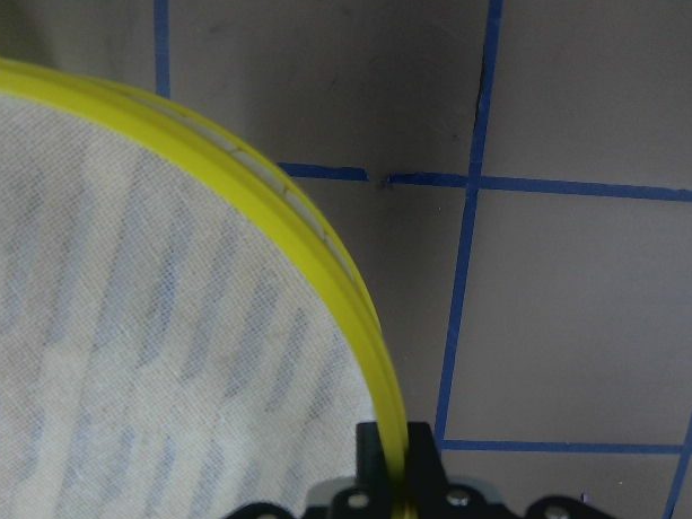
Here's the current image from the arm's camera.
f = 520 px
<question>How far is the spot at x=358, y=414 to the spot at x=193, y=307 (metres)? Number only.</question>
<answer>0.064</answer>
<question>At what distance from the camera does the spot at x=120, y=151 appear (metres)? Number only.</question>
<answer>0.148</answer>
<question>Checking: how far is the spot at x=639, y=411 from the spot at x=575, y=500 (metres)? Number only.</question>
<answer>0.435</answer>
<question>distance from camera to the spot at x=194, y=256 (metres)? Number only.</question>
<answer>0.163</answer>
